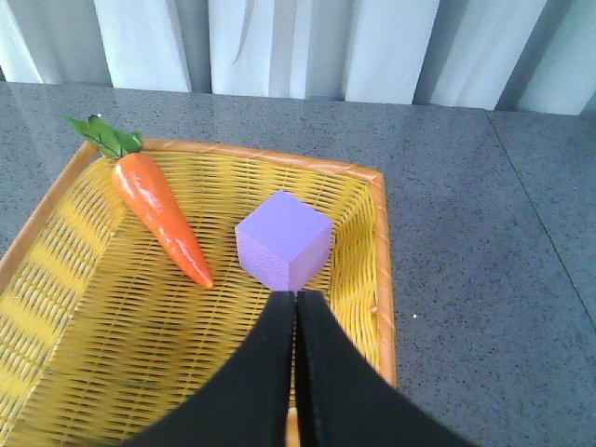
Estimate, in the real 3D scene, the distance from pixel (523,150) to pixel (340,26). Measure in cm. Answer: 28.6 centimetres
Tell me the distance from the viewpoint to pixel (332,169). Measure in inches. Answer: 17.7 inches
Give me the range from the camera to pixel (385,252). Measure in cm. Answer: 38.2 centimetres
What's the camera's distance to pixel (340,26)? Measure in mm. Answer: 575 millimetres
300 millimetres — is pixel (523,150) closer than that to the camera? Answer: nope
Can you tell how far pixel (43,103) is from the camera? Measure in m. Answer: 0.584 metres
